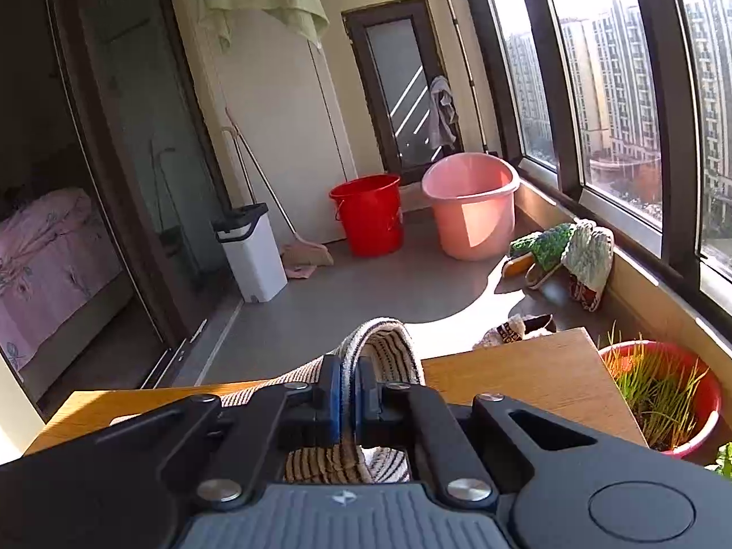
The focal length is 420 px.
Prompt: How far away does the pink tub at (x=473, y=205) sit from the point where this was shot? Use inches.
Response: 61.6 inches

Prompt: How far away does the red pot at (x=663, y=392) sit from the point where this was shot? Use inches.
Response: 25.2 inches

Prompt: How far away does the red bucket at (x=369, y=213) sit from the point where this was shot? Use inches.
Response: 74.1 inches

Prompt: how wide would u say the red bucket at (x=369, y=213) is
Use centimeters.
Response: 29.2 centimeters

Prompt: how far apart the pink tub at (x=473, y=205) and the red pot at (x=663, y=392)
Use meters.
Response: 1.055 meters

